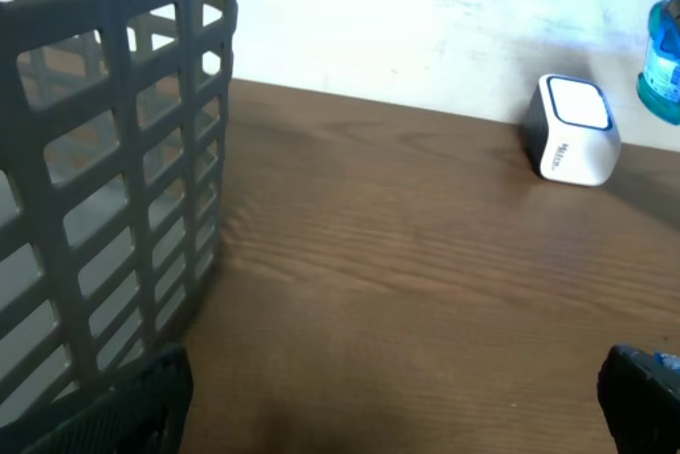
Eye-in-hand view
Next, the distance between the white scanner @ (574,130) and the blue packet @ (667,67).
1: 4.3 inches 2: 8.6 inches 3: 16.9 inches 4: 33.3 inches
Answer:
1: 4.3 inches
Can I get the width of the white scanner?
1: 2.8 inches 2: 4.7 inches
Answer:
2: 4.7 inches
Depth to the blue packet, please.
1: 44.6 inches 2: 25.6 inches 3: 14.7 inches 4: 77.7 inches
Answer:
3: 14.7 inches
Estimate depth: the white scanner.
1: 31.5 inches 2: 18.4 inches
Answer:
2: 18.4 inches
